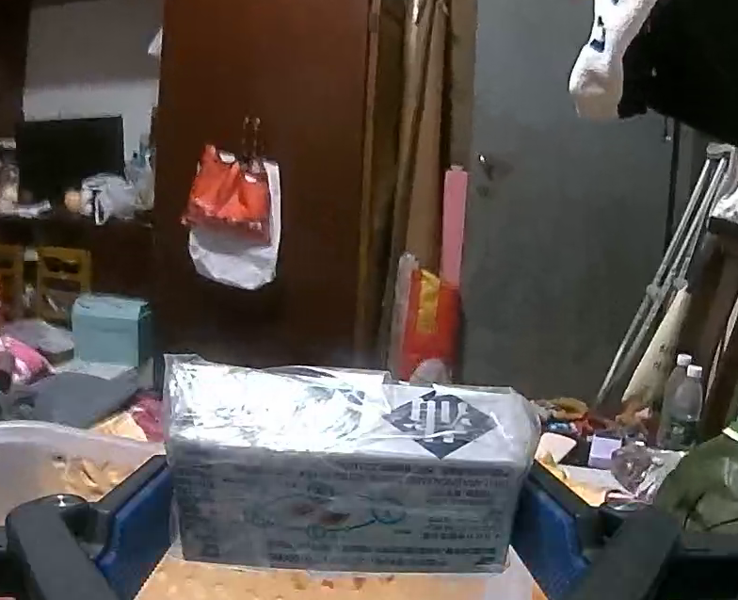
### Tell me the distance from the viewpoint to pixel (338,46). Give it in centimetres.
220.7

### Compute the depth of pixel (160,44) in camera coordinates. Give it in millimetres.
2420

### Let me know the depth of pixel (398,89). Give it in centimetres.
246.4

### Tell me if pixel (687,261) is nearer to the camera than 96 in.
Yes

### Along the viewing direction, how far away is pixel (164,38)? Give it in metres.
2.333

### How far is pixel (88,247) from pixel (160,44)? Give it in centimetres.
81.8

